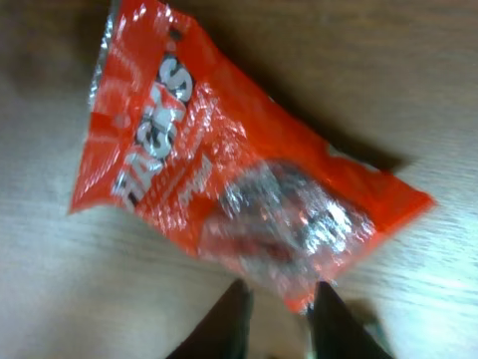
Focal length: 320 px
(1) In this image, is the bag @ x=203, y=159 less than 6 cm from the tips of the fingers? Yes or no?
Solution: no
